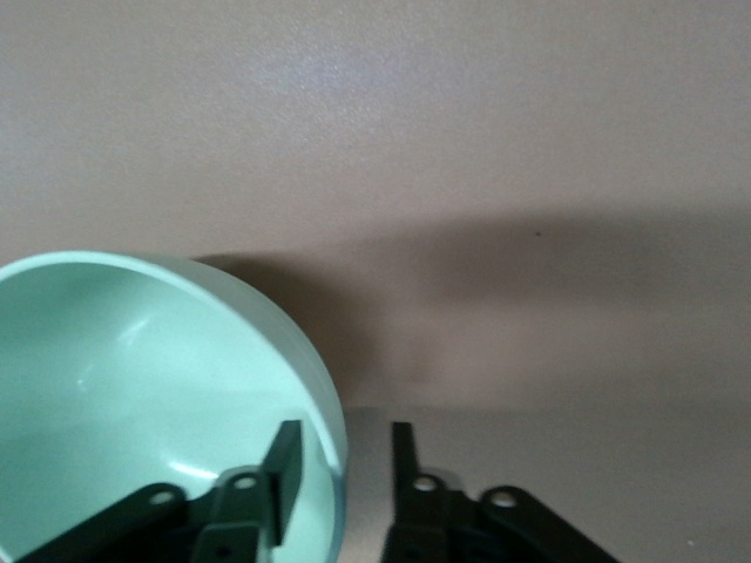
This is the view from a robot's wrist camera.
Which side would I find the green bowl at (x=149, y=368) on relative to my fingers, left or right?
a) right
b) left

b) left

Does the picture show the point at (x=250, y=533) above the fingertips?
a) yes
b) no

b) no

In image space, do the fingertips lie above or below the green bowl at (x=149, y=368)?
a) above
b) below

b) below

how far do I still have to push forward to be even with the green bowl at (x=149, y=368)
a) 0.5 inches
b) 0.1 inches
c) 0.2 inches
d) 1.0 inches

d) 1.0 inches

